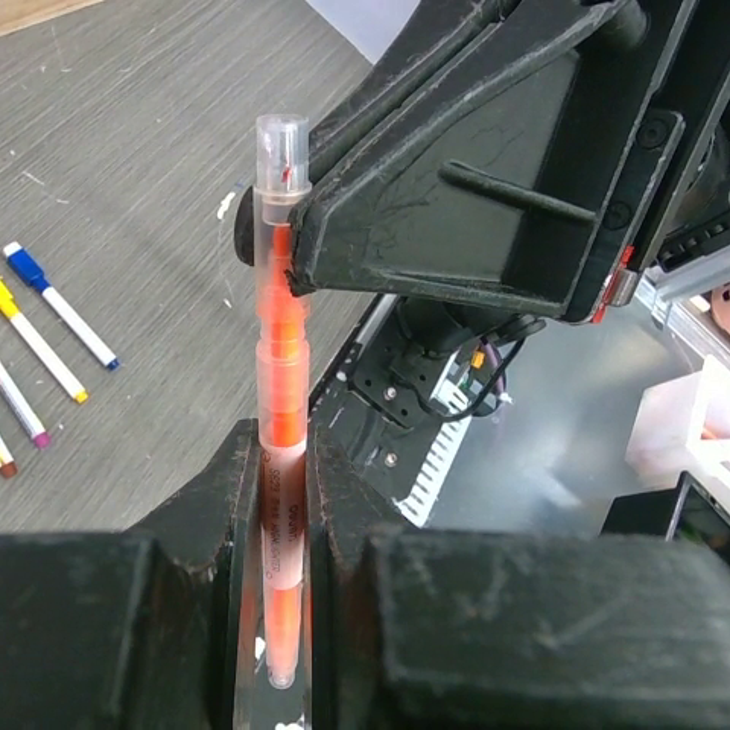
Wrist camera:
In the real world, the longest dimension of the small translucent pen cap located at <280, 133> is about 12 mm.
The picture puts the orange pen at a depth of 93 mm.
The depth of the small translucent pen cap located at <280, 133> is 90 mm.
